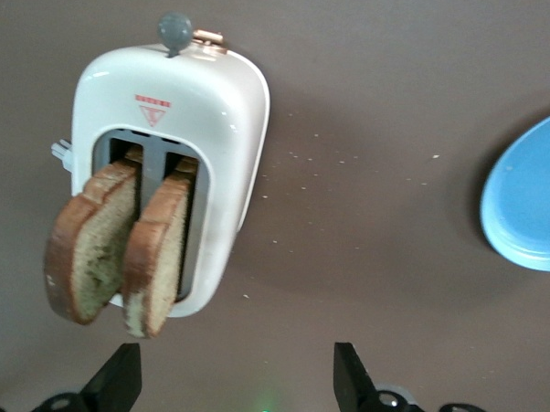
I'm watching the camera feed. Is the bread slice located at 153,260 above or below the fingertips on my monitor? above
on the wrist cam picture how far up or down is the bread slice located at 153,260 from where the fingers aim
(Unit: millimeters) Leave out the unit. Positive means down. -32
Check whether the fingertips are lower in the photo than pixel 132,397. no
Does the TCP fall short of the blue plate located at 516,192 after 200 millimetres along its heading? yes
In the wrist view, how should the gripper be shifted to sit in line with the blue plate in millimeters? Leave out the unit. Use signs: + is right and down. (+299, -71)
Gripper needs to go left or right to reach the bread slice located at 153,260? left
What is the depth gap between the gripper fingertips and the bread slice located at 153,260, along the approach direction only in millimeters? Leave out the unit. 54
